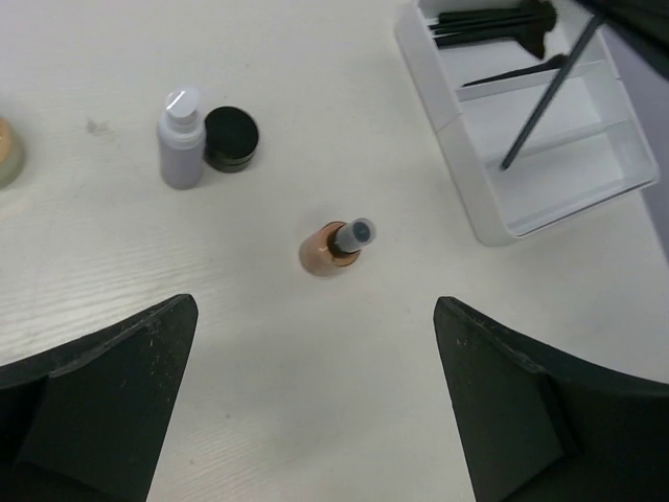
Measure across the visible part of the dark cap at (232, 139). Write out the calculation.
True span ≈ 5.1 cm
Edges: (232, 107), (232, 172)
Span in pixels = 172 - 107 = 65 px
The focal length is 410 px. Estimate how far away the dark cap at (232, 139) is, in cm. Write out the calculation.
Depth = focal length · true span / span in pixels = 410 · 5.1 / 65 = 32.2 cm
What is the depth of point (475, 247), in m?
0.42
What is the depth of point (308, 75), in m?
0.39
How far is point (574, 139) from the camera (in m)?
0.50
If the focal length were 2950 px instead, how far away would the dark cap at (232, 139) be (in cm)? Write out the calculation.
Depth = focal length · true span / span in pixels = 2950 · 5.1 / 65 = 231.5 cm
